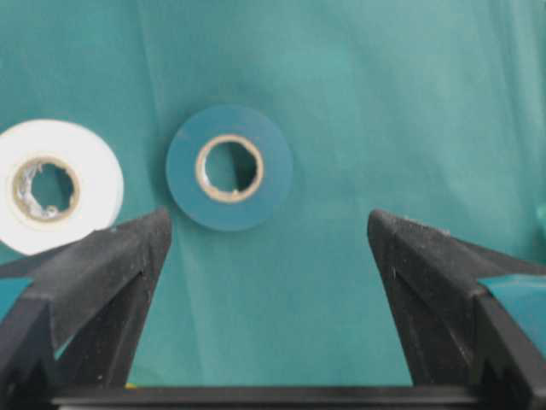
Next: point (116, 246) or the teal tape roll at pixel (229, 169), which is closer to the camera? Point (116, 246) is nearer the lens.
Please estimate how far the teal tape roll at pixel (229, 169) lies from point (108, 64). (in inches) 3.6 inches or so.
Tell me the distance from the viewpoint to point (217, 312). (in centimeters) Roughly 33.5 centimeters from the viewpoint.
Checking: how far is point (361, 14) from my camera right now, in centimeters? About 31.8 centimeters.
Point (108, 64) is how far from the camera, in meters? 0.316 meters, roughly.
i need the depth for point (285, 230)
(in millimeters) Close to 330 millimeters.
